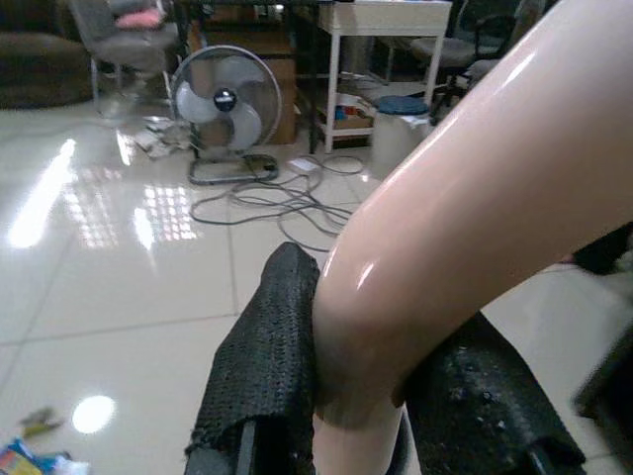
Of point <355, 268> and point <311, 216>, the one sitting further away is point <311, 216>.
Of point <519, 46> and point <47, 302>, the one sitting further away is point <47, 302>.
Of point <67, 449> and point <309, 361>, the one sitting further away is point <67, 449>.
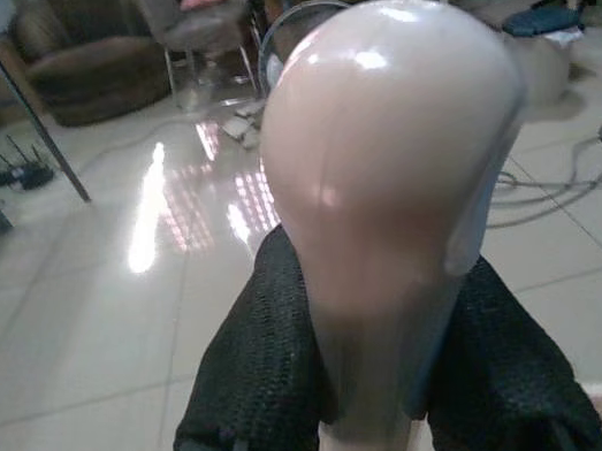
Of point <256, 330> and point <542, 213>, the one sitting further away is point <542, 213>.
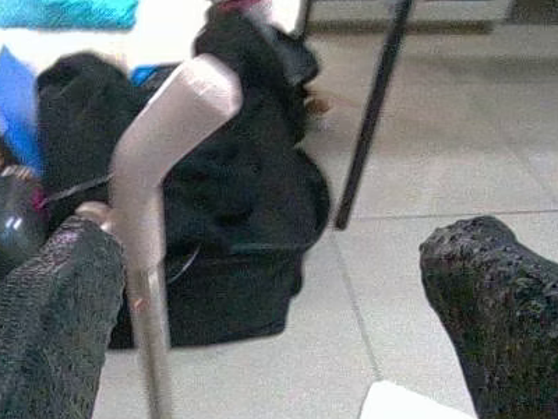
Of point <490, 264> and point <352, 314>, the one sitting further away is point <352, 314>.
